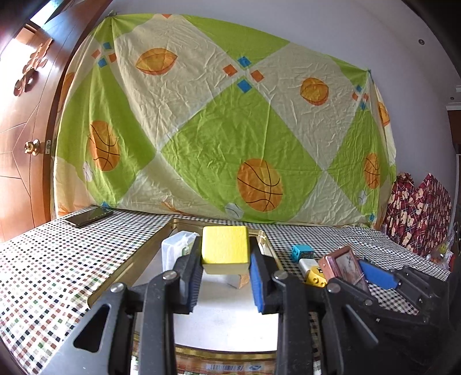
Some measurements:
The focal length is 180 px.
**Which side edge of the image, right or left, would the phone reach if pushed sideways along the longest route out?
(1) right
(2) left**
(1) right

**If the picture box at x=344, y=267 were shoved to the right across the picture, would it head toward the edge or the middle?
(1) the middle
(2) the edge**
(2) the edge

**Passing an item from the spot of the yellow block at x=225, y=245 to the spot of the phone, which image direction does it move: right or left?
(1) left
(2) right**
(1) left

**Compared with panning left, does panning the camera right carry less or more chance of the gold tray at x=126, y=268 blocking the middle of the view?
(1) less
(2) more**
(1) less

**If a point cloud filter discards everything nearer than a cutoff distance, which of the yellow block at x=225, y=245 or the phone could survive while the other is cut?
(1) the phone
(2) the yellow block**
(1) the phone

